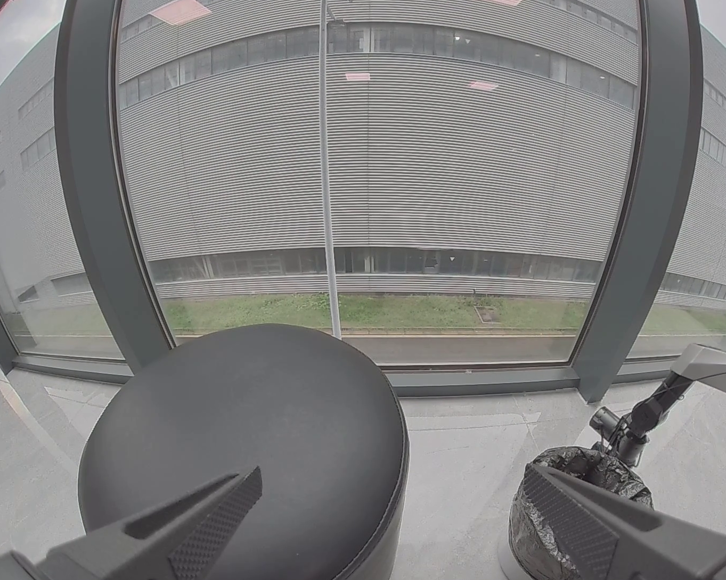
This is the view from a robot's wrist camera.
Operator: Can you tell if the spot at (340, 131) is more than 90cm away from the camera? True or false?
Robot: False.
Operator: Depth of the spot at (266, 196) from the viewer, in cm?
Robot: Looks like 64.2cm.
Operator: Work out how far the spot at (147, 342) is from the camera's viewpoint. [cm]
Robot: The depth is 68.5cm.
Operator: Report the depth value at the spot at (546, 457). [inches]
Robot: Estimated at 12.9in.
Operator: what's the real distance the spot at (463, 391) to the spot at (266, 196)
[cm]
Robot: About 75.7cm, straight-line.
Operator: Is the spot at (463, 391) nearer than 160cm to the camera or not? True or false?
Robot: True.
